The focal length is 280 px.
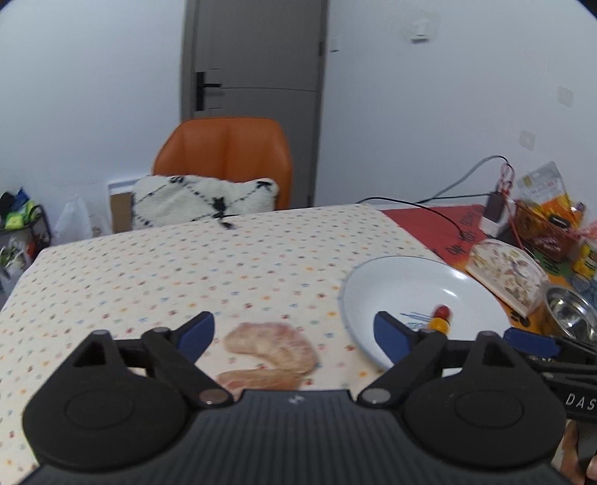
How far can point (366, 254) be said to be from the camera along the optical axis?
0.433 m

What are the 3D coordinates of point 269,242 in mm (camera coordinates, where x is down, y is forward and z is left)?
(-11, 447, 42)

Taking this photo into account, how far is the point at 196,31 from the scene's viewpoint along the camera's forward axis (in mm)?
1140

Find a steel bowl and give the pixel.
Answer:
(569, 313)

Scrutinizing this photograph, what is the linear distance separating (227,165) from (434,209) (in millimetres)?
678

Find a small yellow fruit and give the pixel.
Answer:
[439, 324]

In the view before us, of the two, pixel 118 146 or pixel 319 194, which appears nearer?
pixel 118 146

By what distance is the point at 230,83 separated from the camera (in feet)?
4.563

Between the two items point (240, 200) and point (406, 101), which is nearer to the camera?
point (240, 200)

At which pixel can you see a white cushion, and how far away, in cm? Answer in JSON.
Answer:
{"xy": [203, 199], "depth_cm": 80.5}

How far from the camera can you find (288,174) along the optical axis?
839mm

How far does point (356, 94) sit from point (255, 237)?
125.0 cm

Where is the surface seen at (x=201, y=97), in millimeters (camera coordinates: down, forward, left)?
(-882, 1374, 548)

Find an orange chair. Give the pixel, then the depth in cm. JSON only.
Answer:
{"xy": [224, 149], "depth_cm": 89.9}

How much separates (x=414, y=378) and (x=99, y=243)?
1.715ft

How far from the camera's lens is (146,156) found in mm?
1424

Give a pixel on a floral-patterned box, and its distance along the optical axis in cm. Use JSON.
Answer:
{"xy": [504, 270], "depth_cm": 33.1}

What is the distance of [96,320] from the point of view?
0.862 feet

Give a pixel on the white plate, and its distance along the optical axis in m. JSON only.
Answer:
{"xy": [392, 276], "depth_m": 0.340}

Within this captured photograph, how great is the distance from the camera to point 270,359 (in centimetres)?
24.5

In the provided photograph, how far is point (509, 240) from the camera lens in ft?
1.760

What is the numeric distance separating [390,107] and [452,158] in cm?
41.7

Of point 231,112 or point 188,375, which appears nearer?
point 188,375
